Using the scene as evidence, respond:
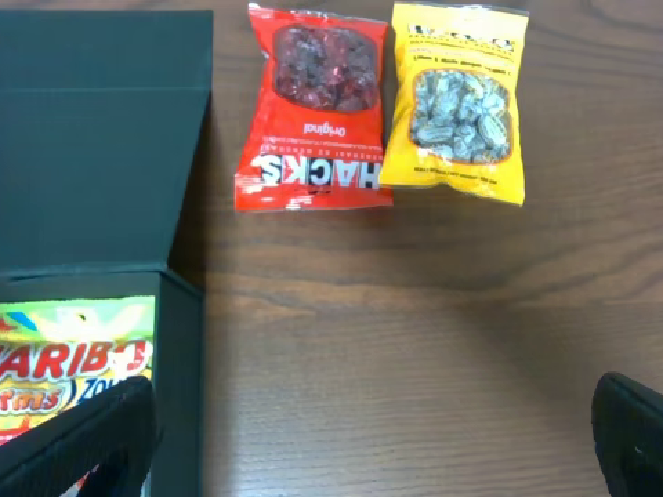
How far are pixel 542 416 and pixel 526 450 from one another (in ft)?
0.084

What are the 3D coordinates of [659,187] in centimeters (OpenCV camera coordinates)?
(27.3, -5.1, 34.9)

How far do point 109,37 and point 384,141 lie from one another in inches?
9.41

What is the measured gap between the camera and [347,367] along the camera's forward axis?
309mm

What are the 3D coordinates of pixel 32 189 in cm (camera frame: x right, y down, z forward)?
(-17.8, -3.5, 28.2)

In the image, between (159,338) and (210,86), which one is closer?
(159,338)

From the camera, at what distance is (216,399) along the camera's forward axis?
30.2 centimetres

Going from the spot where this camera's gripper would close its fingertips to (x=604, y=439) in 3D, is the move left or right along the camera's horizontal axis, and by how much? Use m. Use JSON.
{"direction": "right", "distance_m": 0.048}

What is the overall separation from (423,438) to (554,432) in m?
0.093

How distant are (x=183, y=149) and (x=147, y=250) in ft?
0.299

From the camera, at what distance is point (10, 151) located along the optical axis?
12.19 inches

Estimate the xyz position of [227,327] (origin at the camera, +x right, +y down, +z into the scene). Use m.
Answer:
(-0.071, 0.055, 0.315)

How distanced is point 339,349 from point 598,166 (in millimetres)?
260

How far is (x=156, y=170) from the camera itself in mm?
293

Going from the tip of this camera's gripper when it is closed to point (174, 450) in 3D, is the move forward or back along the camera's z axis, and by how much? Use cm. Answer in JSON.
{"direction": "forward", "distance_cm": 16.2}

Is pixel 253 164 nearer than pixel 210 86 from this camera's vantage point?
Yes

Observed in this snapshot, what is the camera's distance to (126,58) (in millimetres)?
370

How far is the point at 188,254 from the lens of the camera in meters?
0.329

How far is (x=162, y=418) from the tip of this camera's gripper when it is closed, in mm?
184

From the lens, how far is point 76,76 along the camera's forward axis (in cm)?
36.4

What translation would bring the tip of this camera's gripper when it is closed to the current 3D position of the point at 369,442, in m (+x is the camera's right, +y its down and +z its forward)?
(0.018, 0.094, 0.201)

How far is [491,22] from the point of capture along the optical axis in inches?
14.32

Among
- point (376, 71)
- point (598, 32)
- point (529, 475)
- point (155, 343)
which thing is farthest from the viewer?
point (598, 32)

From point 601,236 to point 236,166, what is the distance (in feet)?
0.950

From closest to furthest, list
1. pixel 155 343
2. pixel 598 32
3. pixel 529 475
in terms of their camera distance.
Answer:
pixel 155 343 → pixel 529 475 → pixel 598 32

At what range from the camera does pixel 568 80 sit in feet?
1.230
